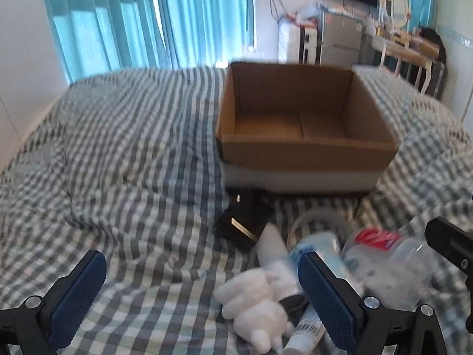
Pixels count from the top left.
Working up from the photo's lower edge, would the black pouch be met later than the white tube?
=> yes
If the camera focused exactly on the black pouch, would the white tube be blurred because it lies behind the focus or in front of the focus?
=> in front of the focus
Using a heat-style depth colormap where near is light and far is dark, would the blue tissue pack or the white tube be the lighter patch? Answer the white tube or the blue tissue pack.
=> the white tube
Ranking the objects by how close they appear to the image's bottom edge, closest first, does the blue tissue pack rank above the white plush toy?
=> no
Suppose a cable pulls the black pouch and the white plush toy toward the lens at the same speed. Does the black pouch arrive first?
=> no
To move the blue tissue pack toward the frame edge it is already nearest, should the wrist yaw left or right?
=> left
